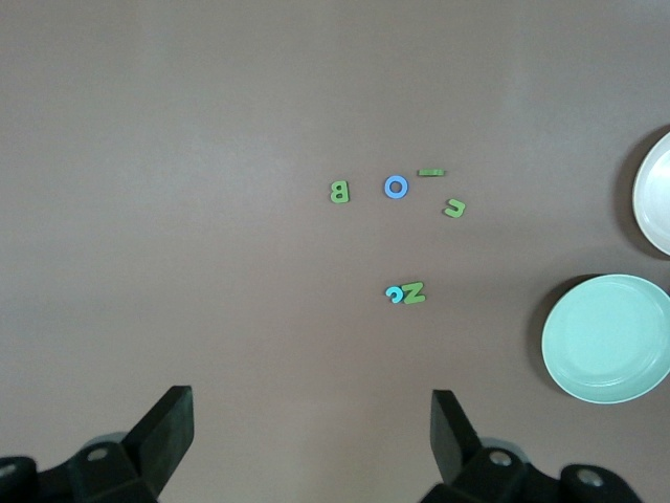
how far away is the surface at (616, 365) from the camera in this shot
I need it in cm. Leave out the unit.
61.5

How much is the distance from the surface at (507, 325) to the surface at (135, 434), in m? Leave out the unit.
0.594

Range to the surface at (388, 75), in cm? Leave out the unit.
57.0

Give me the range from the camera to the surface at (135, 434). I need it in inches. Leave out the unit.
4.6

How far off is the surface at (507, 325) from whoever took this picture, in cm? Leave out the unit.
61.7

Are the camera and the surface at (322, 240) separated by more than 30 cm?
yes

